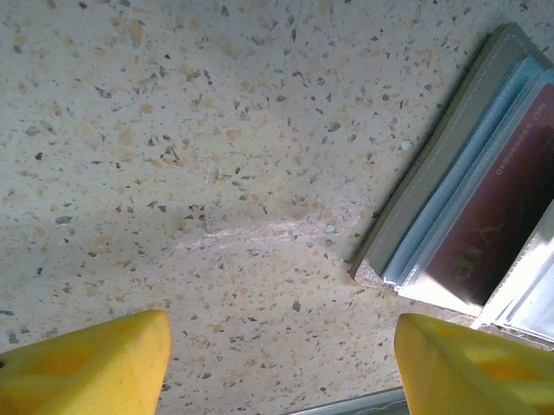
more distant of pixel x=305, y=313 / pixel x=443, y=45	Pixel x=305, y=313
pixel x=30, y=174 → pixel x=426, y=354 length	114 mm
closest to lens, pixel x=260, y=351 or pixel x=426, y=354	Pixel x=426, y=354
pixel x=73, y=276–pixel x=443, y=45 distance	145 mm
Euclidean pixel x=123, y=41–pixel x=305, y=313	115 mm
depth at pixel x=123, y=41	89 mm
